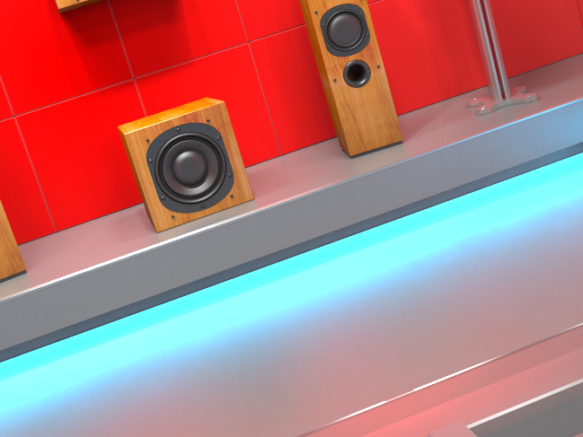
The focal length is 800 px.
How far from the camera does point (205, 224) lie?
2.63 metres

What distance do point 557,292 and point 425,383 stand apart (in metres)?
0.48

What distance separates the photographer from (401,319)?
2.12 metres

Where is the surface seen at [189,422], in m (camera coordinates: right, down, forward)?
(-0.24, 0.48, 1.90)

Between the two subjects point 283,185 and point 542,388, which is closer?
point 542,388

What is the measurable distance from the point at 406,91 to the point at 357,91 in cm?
67

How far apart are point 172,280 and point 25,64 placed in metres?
1.16

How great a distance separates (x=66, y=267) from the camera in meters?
2.61

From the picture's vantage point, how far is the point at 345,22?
283 centimetres

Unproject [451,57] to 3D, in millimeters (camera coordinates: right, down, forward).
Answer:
(699, -707, 3539)

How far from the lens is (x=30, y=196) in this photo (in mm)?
3161

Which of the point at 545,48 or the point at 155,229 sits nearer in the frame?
the point at 155,229

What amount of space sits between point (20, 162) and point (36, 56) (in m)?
0.43

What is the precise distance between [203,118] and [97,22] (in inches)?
30.6

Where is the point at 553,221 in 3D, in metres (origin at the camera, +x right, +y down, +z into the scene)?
(0.80, 0.01, 2.50)

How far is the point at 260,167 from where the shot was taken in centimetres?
331

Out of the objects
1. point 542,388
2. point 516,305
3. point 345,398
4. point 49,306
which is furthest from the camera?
point 49,306

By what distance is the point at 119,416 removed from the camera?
202cm

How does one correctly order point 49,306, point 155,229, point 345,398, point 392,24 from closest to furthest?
point 345,398 → point 49,306 → point 155,229 → point 392,24

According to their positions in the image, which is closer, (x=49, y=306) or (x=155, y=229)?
(x=49, y=306)

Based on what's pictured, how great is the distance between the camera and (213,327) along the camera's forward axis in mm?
2431

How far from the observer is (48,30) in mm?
3061

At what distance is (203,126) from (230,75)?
673 mm
